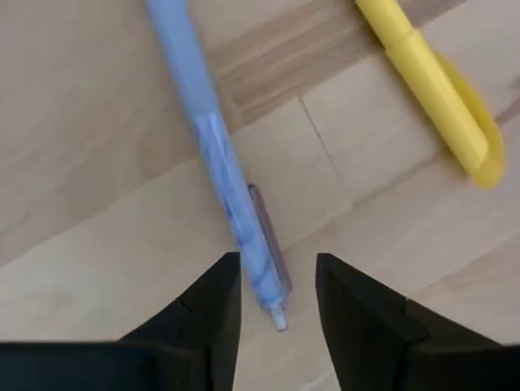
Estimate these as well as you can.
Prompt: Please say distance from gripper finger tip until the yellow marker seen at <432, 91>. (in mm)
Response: 81

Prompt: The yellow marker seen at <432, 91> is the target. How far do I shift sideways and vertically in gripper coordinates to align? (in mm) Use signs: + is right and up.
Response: 55, 48

